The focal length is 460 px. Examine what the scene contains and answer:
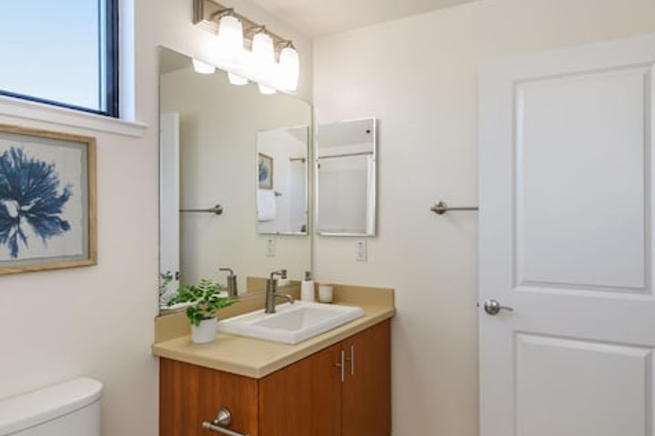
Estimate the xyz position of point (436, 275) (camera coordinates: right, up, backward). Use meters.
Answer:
(0.55, -0.29, -2.39)

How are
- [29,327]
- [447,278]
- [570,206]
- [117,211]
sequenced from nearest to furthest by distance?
[29,327] < [117,211] < [570,206] < [447,278]

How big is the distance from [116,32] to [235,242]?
3.35 feet

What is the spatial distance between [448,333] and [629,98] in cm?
128

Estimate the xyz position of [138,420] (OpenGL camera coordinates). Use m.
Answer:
(-0.71, -0.76, -1.67)

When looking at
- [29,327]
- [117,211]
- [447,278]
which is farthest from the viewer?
[447,278]

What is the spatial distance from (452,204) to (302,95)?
3.47ft

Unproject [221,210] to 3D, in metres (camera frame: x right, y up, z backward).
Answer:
(-0.50, 0.04, -2.12)

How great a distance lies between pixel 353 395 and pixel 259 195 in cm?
110

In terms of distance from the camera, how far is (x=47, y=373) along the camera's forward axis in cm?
138

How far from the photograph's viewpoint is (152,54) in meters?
1.73

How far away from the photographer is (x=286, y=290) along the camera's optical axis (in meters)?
2.54

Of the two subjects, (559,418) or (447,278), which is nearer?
(559,418)

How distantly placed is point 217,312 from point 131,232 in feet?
1.59

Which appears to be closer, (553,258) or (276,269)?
(553,258)

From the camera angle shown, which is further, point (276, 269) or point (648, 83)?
point (276, 269)

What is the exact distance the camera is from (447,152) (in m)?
2.36

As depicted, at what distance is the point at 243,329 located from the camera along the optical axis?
187cm

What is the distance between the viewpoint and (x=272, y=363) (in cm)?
153

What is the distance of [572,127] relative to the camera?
1.97 meters

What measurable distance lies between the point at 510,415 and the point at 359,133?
157 centimetres

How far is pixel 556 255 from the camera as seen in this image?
199 centimetres

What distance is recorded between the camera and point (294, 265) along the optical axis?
8.52 feet
